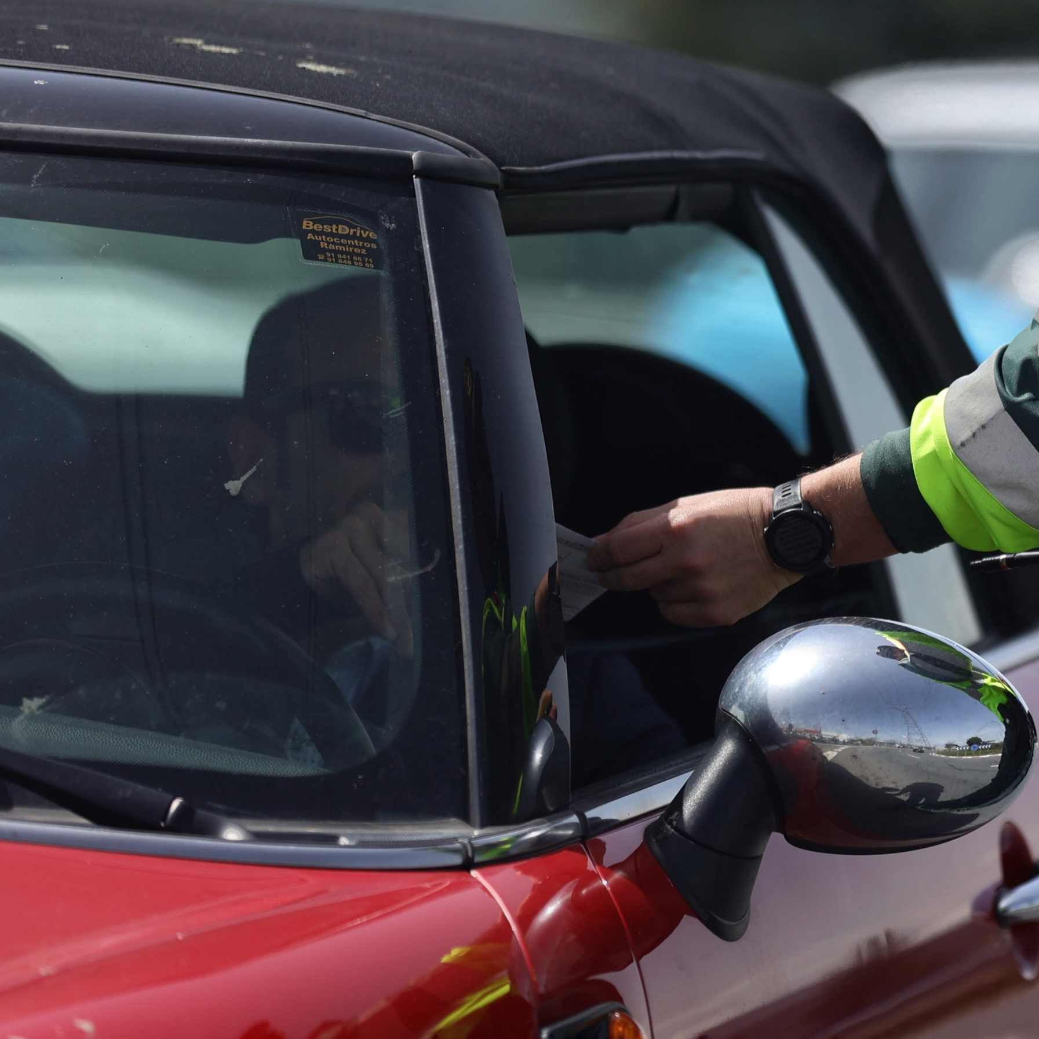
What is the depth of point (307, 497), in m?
7.019
